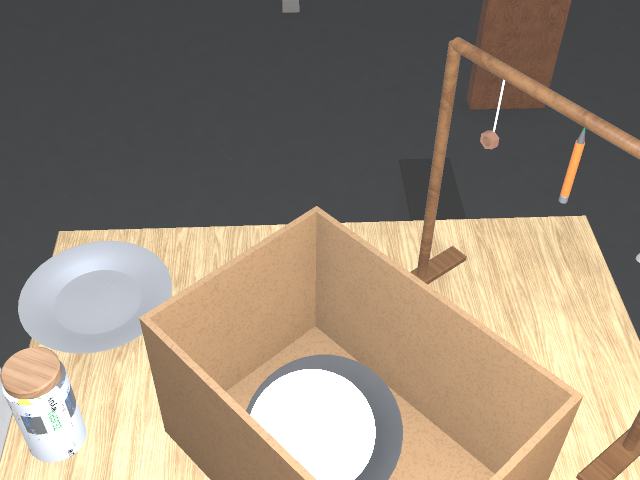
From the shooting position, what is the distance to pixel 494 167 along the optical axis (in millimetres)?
2834

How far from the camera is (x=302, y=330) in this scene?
1.102 m

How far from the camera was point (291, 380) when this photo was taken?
3.174 feet

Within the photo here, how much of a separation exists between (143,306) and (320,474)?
37.4 cm

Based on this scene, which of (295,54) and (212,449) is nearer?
(212,449)

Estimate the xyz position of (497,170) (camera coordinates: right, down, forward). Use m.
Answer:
(0.626, -0.245, 2.822)

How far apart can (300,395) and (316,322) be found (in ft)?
0.533

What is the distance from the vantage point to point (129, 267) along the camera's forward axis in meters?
1.192

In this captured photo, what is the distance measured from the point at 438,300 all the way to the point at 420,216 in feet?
4.519

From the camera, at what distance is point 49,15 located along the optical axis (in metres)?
3.562

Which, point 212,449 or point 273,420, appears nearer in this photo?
point 212,449

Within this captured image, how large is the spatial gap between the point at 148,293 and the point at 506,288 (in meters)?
0.524

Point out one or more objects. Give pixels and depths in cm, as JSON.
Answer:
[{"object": "jar", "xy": [43, 404], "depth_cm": 88.5}, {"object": "pen", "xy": [572, 168], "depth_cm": 85.1}]

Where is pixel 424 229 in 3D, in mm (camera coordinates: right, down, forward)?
(146, -15, 1114)

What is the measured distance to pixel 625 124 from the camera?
119.12 inches

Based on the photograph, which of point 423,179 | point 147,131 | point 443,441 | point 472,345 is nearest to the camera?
point 472,345

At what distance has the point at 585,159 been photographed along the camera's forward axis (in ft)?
9.421

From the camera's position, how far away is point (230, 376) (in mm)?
1030
